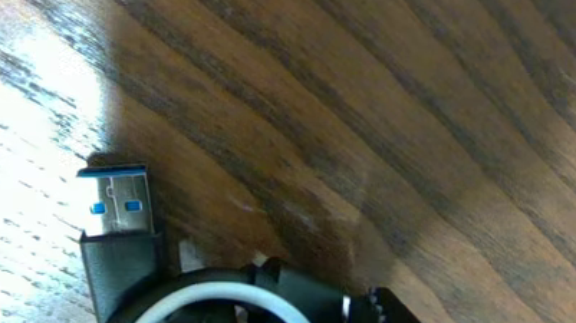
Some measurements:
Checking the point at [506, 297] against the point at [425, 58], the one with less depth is the point at [425, 58].
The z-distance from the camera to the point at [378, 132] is 0.092 meters.
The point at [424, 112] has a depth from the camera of 0.092 meters.
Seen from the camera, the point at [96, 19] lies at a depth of 0.077 meters.
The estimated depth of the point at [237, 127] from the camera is 0.087 meters.
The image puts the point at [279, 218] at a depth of 0.096 meters.
